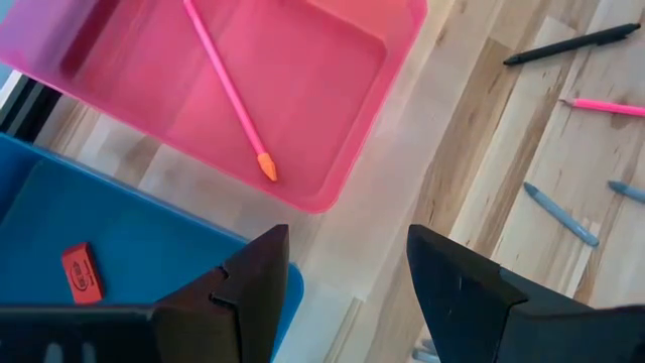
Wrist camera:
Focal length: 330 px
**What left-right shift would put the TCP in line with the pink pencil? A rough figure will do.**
Looks like 3 inches to the left.

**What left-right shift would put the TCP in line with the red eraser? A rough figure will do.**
Looks like 8 inches to the left.

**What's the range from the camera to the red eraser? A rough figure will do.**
Close to 10 inches.

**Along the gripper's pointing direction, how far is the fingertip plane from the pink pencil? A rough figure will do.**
8 inches.

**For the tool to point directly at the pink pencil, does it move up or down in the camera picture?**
Up.

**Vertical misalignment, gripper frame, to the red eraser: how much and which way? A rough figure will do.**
It's 4 inches down.

